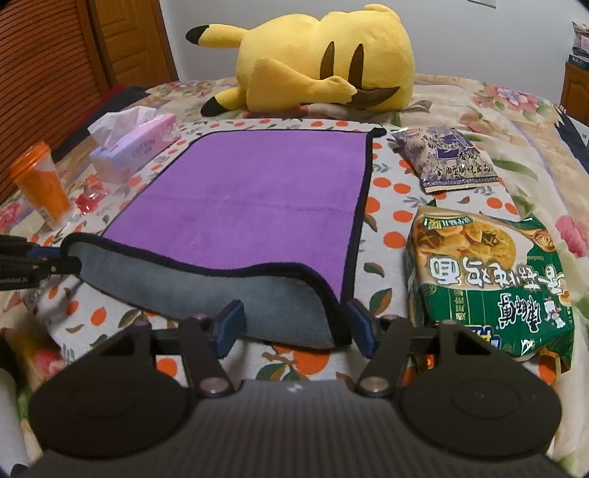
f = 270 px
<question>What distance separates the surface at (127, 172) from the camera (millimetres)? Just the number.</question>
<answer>375</answer>
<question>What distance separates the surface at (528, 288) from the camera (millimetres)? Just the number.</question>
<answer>136</answer>
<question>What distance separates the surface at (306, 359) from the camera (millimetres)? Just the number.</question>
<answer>166</answer>
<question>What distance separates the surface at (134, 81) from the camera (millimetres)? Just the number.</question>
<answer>1267</answer>
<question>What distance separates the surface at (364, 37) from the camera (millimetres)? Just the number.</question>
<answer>379</answer>
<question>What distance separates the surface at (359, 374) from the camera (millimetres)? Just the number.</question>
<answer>152</answer>
